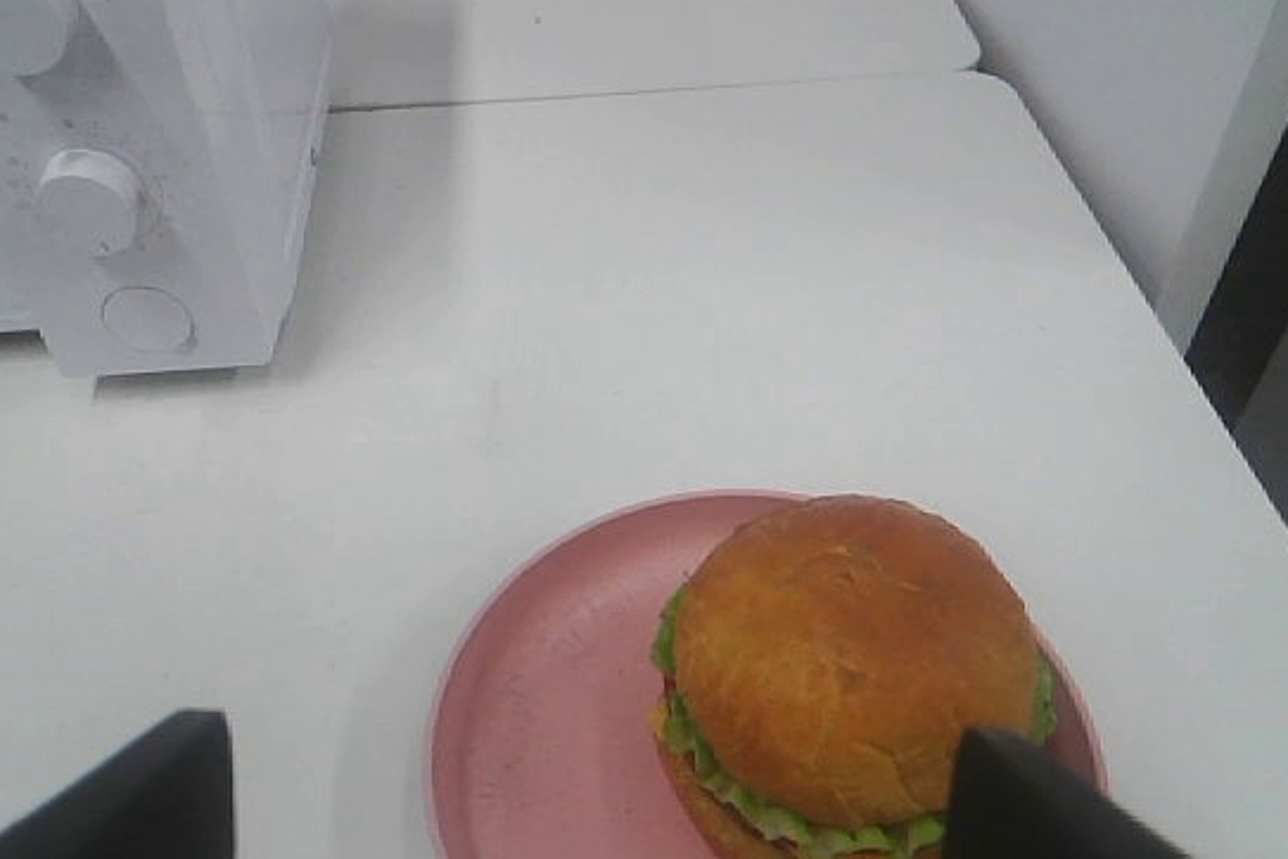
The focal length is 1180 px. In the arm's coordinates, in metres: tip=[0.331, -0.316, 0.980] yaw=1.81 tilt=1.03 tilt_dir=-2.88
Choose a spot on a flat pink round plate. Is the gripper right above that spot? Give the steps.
Flat pink round plate: pixel (553, 798)
Spot straight below the gripper: below the picture
Offset right in the picture ≈ -0.017 m
Offset up in the picture ≈ 0.112 m
Picture right, in the arm's axes = (cos(yaw), sin(yaw)) = (cos(1.81), sin(1.81)) = (-0.237, 0.972)
Picture up, in the arm's axes = (-sin(yaw), cos(yaw)) = (-0.972, -0.237)
Move = offset right * picture right + offset up * picture up = -0.017 * (-0.237, 0.972) + 0.112 * (-0.972, -0.237) = (-0.105, -0.043) m
Target = tip + move = (0.331, -0.316) + (-0.105, -0.043) = (0.226, -0.359) m
Distance to move = sqrt((-0.105)^2 + (-0.043)^2) = 0.113 m
Lined up (within 0.02 m)? 0.113 >= 0.02, so no
